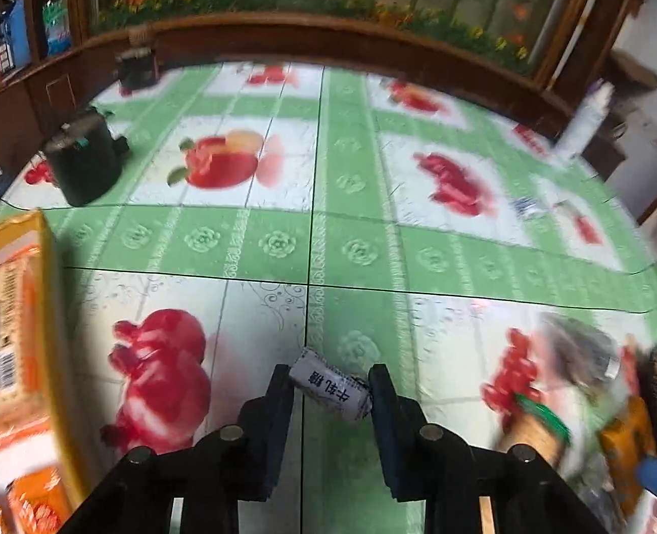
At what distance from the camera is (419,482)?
6.4cm

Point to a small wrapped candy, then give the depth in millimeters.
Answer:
(333, 387), 112 millimeters

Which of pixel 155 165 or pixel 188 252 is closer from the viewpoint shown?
pixel 188 252

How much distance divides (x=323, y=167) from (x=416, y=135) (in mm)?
134

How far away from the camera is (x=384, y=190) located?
241 mm

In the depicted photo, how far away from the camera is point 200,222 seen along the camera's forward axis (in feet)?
0.639

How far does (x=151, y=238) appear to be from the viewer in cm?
18.1

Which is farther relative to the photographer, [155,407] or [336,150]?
[336,150]

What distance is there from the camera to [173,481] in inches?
2.43

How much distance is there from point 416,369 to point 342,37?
3.508 feet

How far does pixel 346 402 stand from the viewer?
10.9 cm

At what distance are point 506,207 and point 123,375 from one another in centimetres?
33.4

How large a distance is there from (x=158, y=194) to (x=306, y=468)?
20.7 centimetres

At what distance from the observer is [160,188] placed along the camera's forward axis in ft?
0.684

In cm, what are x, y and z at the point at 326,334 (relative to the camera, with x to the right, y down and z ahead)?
(-0.1, 3.6, 16.3)

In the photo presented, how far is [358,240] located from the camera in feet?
0.673

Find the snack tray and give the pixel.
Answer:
(49,266)

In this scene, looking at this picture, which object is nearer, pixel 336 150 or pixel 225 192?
pixel 225 192

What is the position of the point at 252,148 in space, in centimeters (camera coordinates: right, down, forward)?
(-6.5, -10.3, 25.0)

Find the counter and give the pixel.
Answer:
[253, 245]
